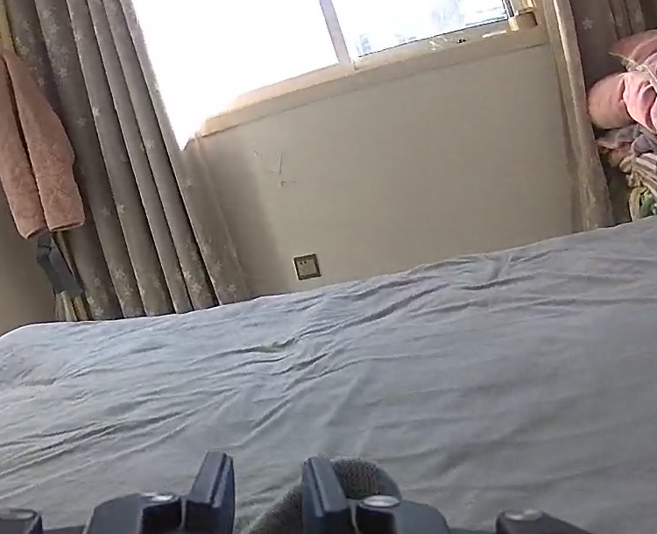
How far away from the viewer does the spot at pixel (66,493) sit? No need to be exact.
0.6 m.

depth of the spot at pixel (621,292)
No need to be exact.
0.8 m.

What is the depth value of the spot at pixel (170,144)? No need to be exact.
2.2 m.

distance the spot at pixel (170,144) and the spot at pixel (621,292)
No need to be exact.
1.8 m.

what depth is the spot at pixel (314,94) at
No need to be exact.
2.2 m.

